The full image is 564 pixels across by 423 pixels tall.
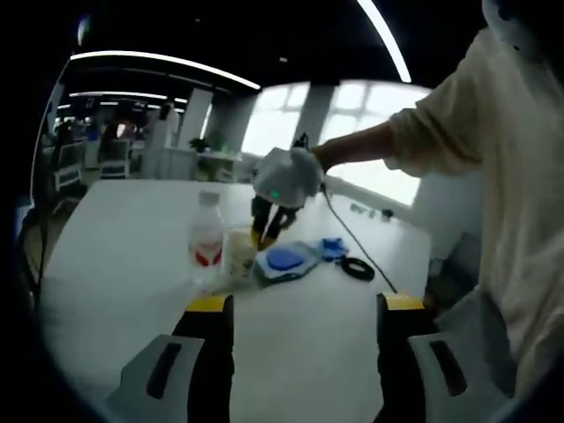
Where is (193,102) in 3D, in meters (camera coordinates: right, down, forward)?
(-3.103, -3.355, 4.049)

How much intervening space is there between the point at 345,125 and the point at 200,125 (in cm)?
437.2

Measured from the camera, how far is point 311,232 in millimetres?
727

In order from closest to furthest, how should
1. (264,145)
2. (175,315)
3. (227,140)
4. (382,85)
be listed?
1. (175,315)
2. (382,85)
3. (264,145)
4. (227,140)

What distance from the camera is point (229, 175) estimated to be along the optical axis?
2785mm

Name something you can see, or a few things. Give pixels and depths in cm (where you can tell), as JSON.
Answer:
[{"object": "blue packet", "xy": [283, 260], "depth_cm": 44.7}, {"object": "cream paper cup", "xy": [239, 254], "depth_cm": 30.7}, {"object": "black cable coil", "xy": [359, 270]}, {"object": "white table", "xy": [132, 265]}, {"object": "clear water bottle", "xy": [204, 247]}]

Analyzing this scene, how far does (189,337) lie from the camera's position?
0.061 metres

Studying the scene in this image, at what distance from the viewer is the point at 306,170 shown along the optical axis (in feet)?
0.689

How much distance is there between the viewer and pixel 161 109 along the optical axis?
1660mm

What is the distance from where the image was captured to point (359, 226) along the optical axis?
3.338ft

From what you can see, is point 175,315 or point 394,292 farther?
point 394,292

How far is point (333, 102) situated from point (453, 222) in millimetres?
2630

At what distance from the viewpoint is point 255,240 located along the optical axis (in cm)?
32.3

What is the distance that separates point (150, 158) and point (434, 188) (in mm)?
2895

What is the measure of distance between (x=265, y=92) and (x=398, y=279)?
474.3 cm

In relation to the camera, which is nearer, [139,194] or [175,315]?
[175,315]

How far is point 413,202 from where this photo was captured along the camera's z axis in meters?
2.103

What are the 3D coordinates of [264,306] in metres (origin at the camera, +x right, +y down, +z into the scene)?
(-0.061, 0.156, 0.300)
